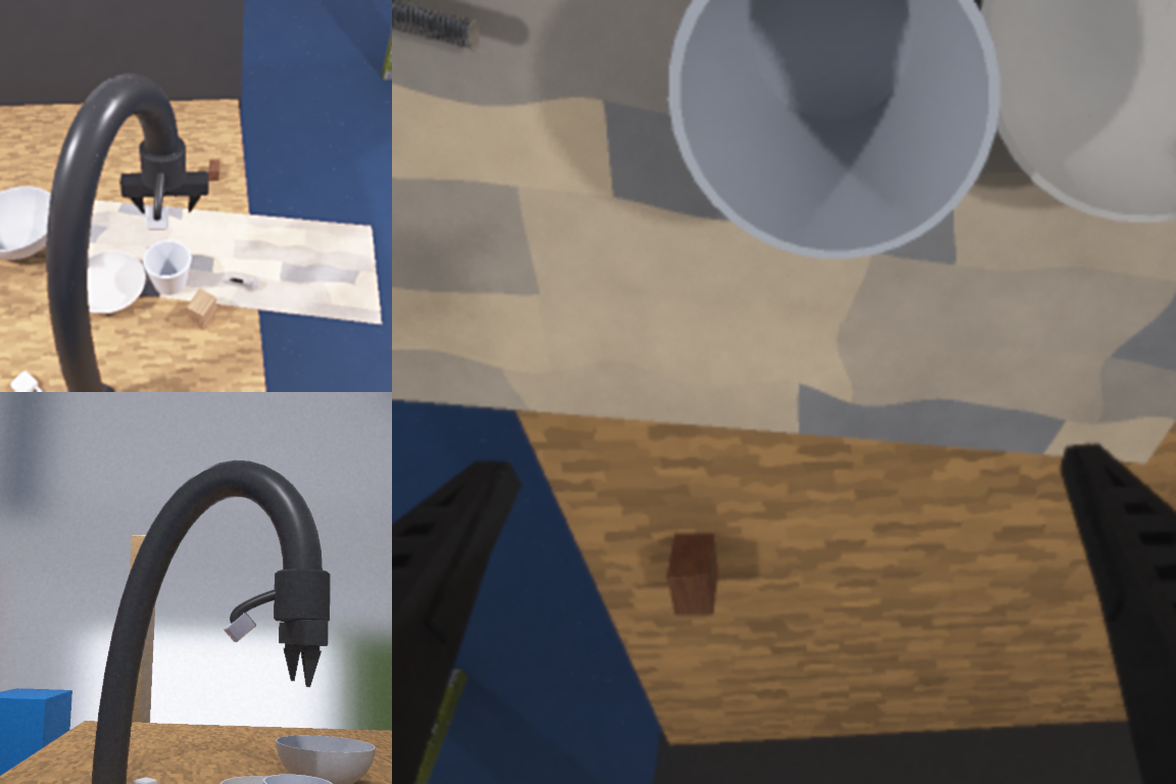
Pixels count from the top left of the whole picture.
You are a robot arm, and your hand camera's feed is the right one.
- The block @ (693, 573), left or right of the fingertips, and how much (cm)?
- left: 10 centimeters
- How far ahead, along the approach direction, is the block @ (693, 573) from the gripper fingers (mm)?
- 172 millimeters
